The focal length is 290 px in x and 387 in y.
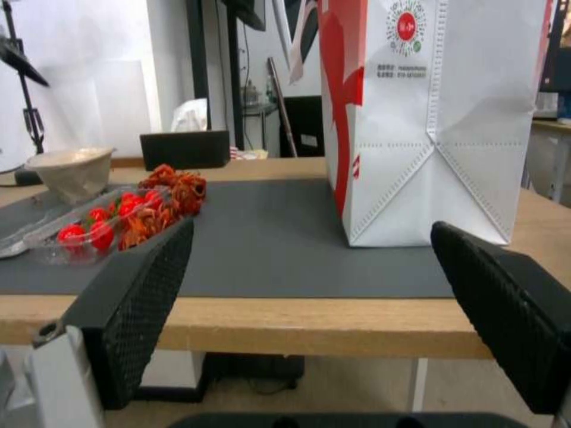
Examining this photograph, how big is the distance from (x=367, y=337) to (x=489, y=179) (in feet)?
0.729

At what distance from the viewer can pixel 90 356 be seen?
66mm

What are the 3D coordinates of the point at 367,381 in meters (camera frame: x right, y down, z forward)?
(0.342, 0.530, 1.221)

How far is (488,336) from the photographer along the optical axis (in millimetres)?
90

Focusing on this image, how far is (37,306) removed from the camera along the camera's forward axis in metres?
0.292

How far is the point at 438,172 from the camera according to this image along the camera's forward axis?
342mm

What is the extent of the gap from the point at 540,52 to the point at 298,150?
2.667 meters

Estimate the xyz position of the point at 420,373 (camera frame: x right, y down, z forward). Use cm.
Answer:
(45.2, 40.1, 97.2)

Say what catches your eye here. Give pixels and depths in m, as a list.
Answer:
- takeout bag (452, 119): 0.327 m
- beige bowl (71, 170): 0.539 m

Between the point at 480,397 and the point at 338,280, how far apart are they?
3.921 feet

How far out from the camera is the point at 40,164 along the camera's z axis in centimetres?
57.4

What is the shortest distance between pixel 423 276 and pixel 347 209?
107 millimetres

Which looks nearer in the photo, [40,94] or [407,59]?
[407,59]

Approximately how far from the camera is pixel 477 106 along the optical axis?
319 mm

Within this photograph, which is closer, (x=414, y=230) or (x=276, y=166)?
(x=414, y=230)

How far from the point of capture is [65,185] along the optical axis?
1.825 feet

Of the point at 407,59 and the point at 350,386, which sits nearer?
the point at 407,59

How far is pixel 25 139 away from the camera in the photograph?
0.958m
